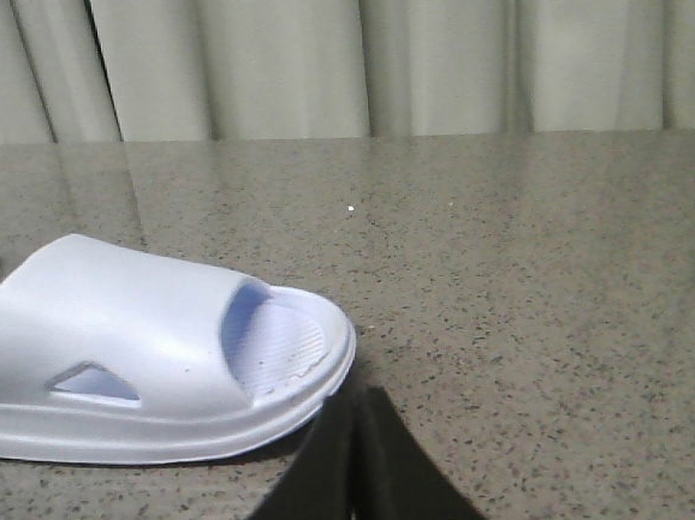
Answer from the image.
which way to nudge the arm for the slipper at (113, 354), left or right
Left.

I'd like the distance from the camera to the slipper at (113, 354). I need it in cm. No need to be exact.
20 centimetres.

